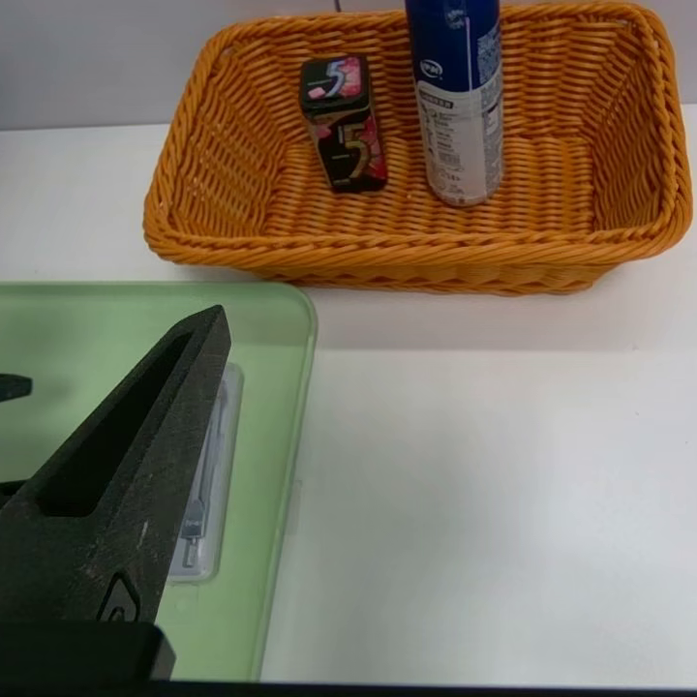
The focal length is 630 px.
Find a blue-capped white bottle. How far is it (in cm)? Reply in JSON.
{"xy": [456, 115], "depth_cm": 34.7}
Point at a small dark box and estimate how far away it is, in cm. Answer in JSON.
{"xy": [342, 123], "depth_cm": 38.2}
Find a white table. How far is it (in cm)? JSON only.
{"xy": [562, 464], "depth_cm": 34.3}
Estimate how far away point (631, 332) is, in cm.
37.6
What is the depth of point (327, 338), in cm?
39.9
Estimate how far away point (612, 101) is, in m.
0.406
